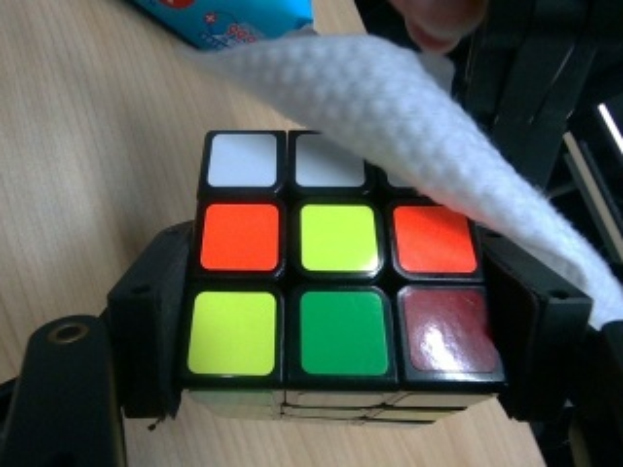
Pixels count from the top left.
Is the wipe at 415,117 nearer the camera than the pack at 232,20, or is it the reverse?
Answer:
the wipe
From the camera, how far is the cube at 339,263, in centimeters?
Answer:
8.6 cm
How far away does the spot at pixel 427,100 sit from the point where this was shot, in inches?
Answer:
3.7 in
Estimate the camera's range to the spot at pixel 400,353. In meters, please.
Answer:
0.078 m
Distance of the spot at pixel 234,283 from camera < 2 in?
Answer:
no
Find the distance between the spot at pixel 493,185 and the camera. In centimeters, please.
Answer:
9.5 cm
